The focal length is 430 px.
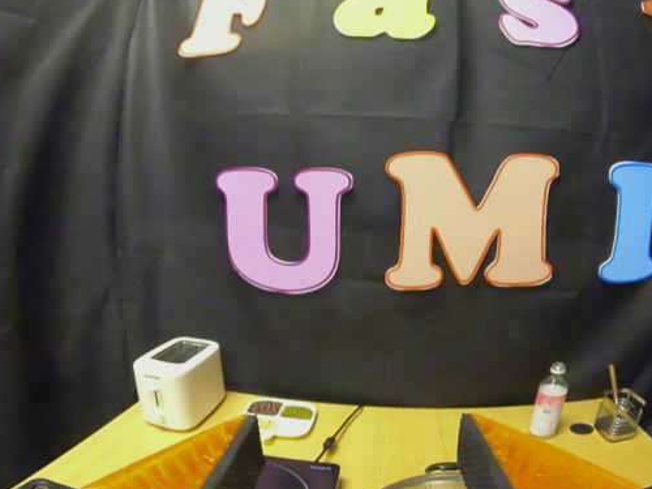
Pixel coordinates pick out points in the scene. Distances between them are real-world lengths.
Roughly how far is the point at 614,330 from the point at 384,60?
0.851 metres

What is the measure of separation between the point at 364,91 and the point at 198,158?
39.5 centimetres

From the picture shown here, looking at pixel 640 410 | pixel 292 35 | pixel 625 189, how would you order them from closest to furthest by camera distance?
pixel 640 410
pixel 625 189
pixel 292 35

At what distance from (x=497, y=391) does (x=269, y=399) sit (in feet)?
1.669

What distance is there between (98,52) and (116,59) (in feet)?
0.194

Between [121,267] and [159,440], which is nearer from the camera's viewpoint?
[159,440]

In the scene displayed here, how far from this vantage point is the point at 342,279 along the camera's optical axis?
2.784 feet

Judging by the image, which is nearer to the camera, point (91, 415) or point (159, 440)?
point (159, 440)

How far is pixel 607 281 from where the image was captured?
740 mm

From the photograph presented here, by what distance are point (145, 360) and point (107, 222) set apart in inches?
17.03

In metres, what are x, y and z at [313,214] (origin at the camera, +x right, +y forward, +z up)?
(-0.026, 0.842, 0.069)

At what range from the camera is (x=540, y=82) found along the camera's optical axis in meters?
0.726

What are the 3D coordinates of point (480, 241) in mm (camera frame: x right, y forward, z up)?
(304, 781, 5)

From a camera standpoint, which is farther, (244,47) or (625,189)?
(244,47)

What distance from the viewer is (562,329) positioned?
2.561 feet

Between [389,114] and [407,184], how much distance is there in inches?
6.75

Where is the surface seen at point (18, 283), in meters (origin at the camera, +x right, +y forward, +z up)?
(-0.698, 0.752, -0.102)

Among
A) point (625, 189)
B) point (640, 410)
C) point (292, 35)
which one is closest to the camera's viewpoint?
point (640, 410)

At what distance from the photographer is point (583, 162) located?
72.6 centimetres

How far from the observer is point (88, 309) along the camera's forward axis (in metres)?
0.907

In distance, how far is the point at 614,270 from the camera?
73.1 cm

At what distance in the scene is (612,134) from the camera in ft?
2.282

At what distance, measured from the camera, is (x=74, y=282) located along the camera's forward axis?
2.899ft
